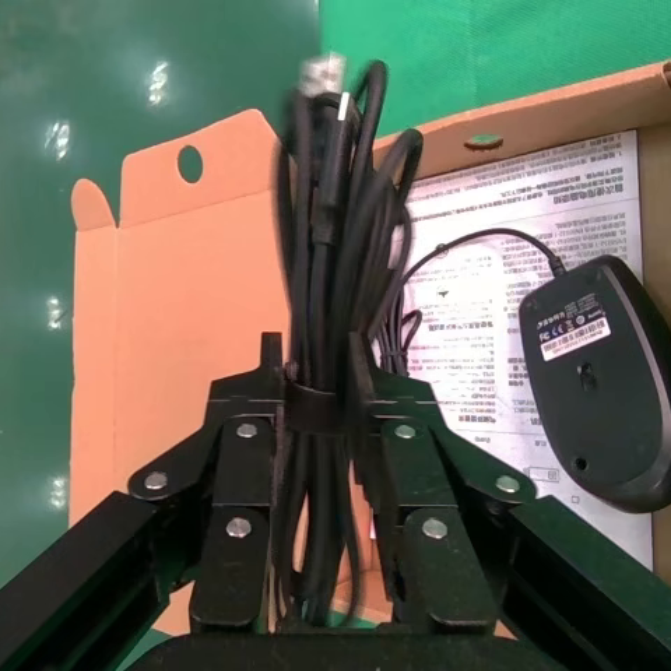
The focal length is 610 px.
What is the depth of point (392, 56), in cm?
34.6
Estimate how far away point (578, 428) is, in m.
0.266
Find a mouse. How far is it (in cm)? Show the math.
Pixel: (612, 379)
Edge pixels: (559, 273), (666, 507)
Apparent size = √((666 − 559)² + (507 − 273)²) = 257 px
True size ≈ 10.6 cm
Depth = focal length × true size ÷ apparent size = 610 × 10.6 ÷ 257 = 25.2 cm
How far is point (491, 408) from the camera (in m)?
0.305
